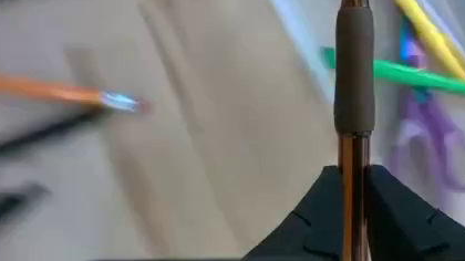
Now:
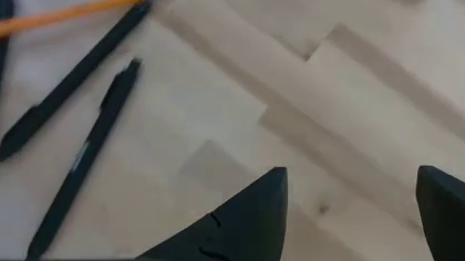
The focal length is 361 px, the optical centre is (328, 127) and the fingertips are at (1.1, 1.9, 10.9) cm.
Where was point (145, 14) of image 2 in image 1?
[87, 120]
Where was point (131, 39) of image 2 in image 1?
[43, 144]
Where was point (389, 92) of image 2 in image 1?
out of view
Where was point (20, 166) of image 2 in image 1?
out of view
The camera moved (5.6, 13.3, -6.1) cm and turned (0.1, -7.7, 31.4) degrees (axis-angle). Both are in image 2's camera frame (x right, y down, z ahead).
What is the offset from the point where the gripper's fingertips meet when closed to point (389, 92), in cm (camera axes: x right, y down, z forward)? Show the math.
In image 1: out of view, so can't triangulate
Estimated depth ≈ 27.7 cm
Right of the camera = (x - centre x) · depth / focal length = (389 - 328) · 27.7 / 361 = 4.7 cm
Down from the camera = (y - centre y) · depth / focal length = (92 - 127) · 27.7 / 361 = -2.7 cm
From the fingertips = (right, down, depth) - fingertips = (4.7, -2.7, 27.7) - (1.1, 1.9, 10.9) = (3.6, -4.6, 16.8) cm
If I closed now, would that point be between the fingertips? no
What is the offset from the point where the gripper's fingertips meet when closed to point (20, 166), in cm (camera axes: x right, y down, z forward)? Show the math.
In image 1: out of view, so can't triangulate
Estimated depth ≈ 23.6 cm
Right of the camera ≈ -20.4 cm
Down from the camera ≈ 2.6 cm
From the fingertips = (right, down, depth) - fingertips = (-20.4, 2.6, 23.6) - (1.1, 1.9, 10.9) = (-21.5, 0.7, 12.7) cm
If I closed now, would that point be between the fingertips? no
